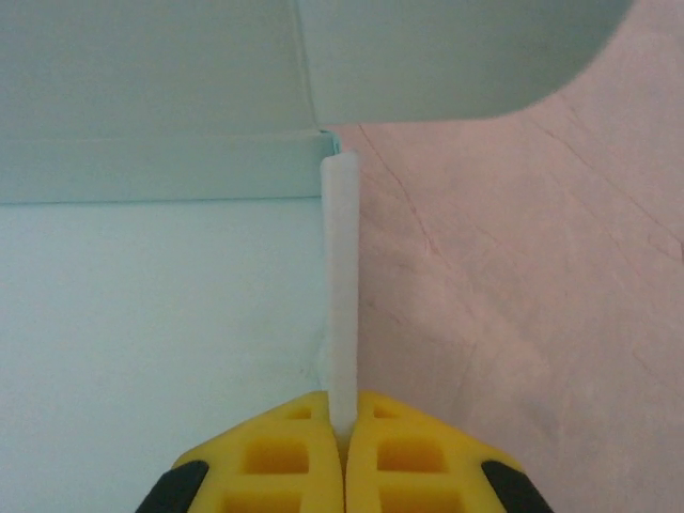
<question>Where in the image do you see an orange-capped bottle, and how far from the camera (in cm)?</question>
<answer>I can't tell, because I don't see any orange-capped bottle.</answer>
<question>Any paper box in view?</question>
<answer>Yes.</answer>
<question>Along the viewing direction, how far away is the point at (554,227) in cm? No need to be exact.</question>
<answer>12 cm.</answer>
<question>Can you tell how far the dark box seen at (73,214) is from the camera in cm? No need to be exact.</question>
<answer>This photo doesn't show any dark box.</answer>
